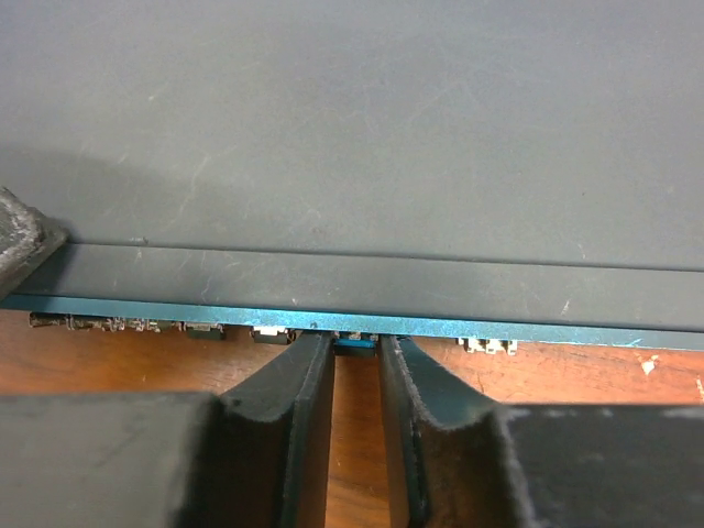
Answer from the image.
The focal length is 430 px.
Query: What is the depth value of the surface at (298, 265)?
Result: about 119 millimetres
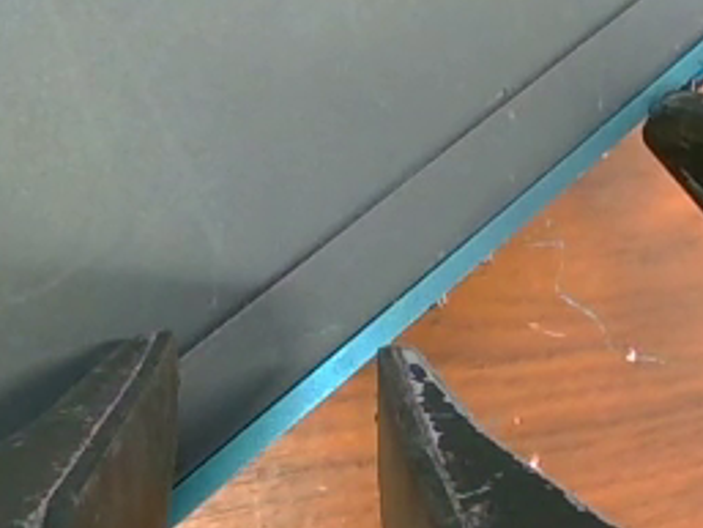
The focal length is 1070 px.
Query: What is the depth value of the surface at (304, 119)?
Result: about 165 millimetres
